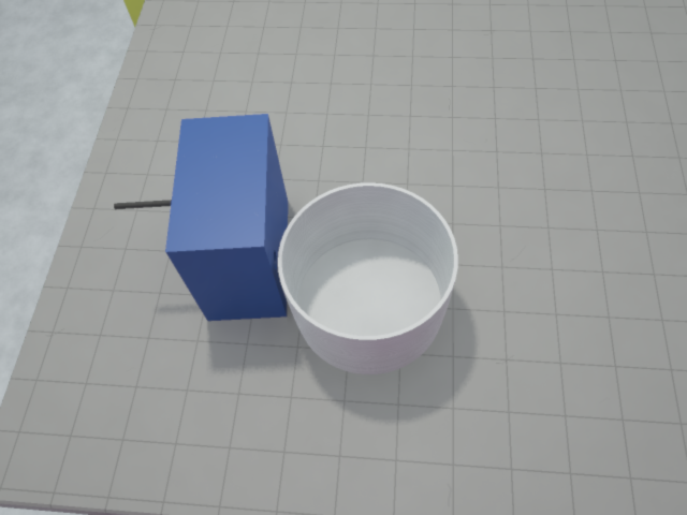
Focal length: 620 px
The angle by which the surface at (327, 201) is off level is 88 degrees.
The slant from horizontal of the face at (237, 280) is 90 degrees.
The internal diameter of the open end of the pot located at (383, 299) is 0.118 metres.
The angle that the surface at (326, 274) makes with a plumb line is 90 degrees.
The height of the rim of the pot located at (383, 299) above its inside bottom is 0.072 metres.
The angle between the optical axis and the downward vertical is 30 degrees.
